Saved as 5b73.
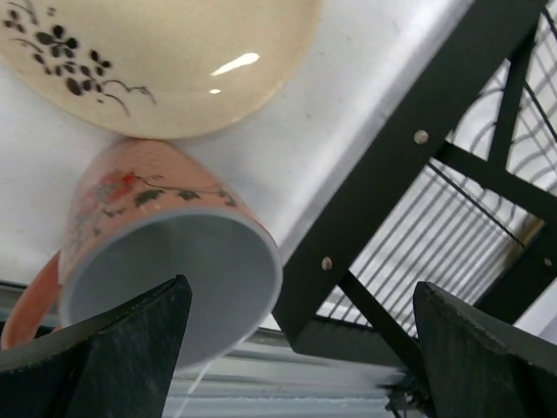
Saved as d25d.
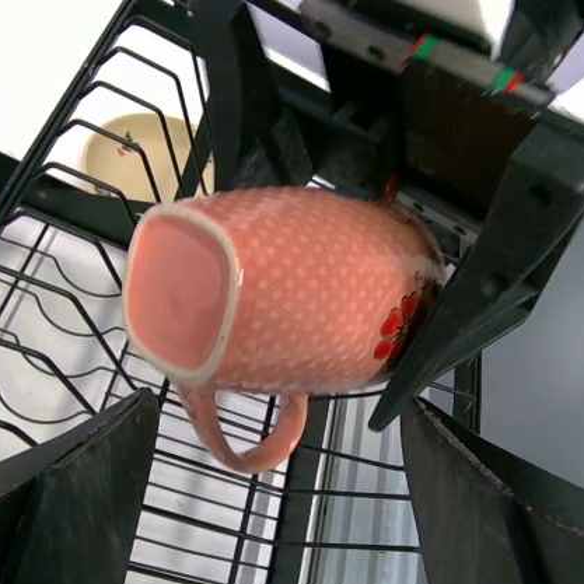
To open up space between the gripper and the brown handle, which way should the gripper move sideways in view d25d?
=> right
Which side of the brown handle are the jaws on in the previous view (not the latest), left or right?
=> right
